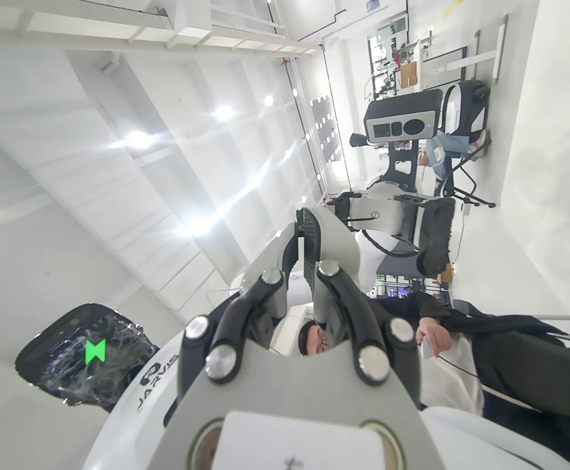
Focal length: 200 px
Depth reading at the point at column 148, row 49 (feet)? Round it.
Answer:
12
Depth reading at the point at column 301, row 11 (feet)? Round it.
Answer:
16
Depth reading at the point at column 216, row 264 (feet)? Round it.
Answer:
15
Depth reading at the point at column 116, row 12 (feet)? Round it.
Answer:
10
Depth reading at the point at column 207, row 89 (feet)? Round it.
Answer:
14
Depth reading at the point at column 520, row 390 (feet)? Round it.
Answer:
2
The point at column 216, row 264 is how far from the point at column 301, row 11 (feet)? Round it.
Answer:
23
So how far is the point at column 207, row 89 from the point at column 520, row 390 (feet)? Round it.
Answer:
19
